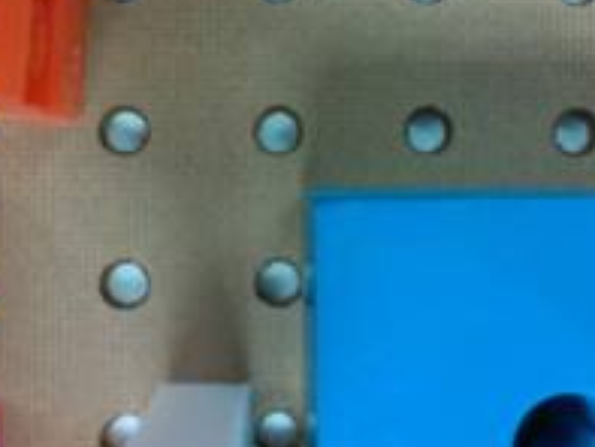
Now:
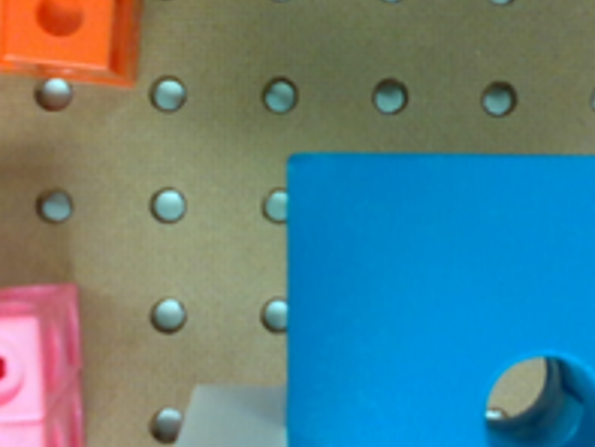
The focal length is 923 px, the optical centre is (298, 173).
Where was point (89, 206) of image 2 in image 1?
[13, 288]
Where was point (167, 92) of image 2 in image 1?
[123, 128]
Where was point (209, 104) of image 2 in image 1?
[182, 144]
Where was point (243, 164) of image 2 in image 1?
[228, 226]
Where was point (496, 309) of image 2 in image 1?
out of view
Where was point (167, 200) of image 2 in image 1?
[124, 277]
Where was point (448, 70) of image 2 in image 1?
[506, 95]
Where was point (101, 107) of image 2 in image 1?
[30, 150]
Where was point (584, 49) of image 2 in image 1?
out of view
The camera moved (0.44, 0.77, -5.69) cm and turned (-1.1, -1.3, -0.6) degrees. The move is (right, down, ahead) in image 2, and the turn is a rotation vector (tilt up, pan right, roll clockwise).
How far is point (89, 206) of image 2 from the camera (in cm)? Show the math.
Same point in image 1: (13, 288)
Lens distortion: small
With the camera's turn undone = (13, 288) rotated by (1.1, 1.3, 0.6) degrees = (35, 266)
Shift in y = 266 - 206 = 60 px
Pixels from centre = 266 - 173 = 93 px
Depth = (focal length × move down - pixels from centre × move ahead) / shift = (923 × 0.77 - 93 × (-5.69)) / 60 = (710.71 - (-529.17)) / 60 = 1239.88 / 60 = 20.7 cm
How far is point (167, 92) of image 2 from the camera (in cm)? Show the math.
Same point in image 1: (123, 128)
Lens distortion: small
With the camera's turn undone = (123, 128) rotated by (1.1, 1.3, 0.6) degrees = (145, 109)
Shift in x = 145 - 167 = -22 px
Pixels from centre = 145 - 298 = -153 px
Depth = (focal length × move right - pixels from centre × move ahead) / shift = (923 × 0.44 - (-153) × (-5.69)) / (-22) = (406.12 - 870.57) / (-22) = -464.45 / (-22) = 21.1 cm
